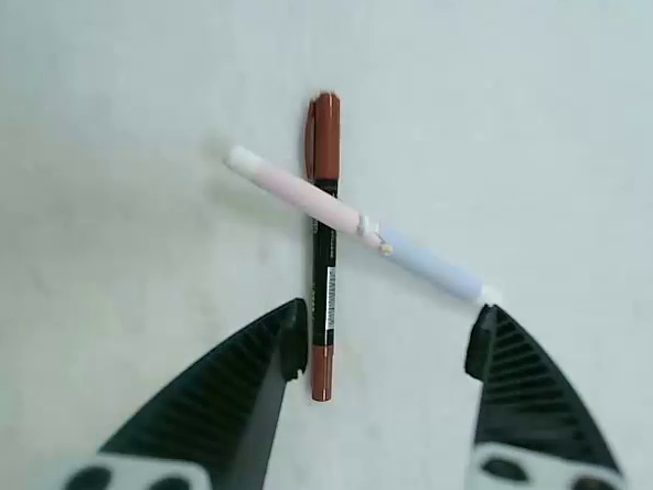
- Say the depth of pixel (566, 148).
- roughly 10.0 inches
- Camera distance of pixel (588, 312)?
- roughly 9.8 inches
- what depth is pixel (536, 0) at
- roughly 10.2 inches
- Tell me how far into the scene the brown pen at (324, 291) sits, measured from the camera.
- roughly 9.2 inches
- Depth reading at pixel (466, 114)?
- roughly 9.9 inches
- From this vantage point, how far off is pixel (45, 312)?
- roughly 8.8 inches
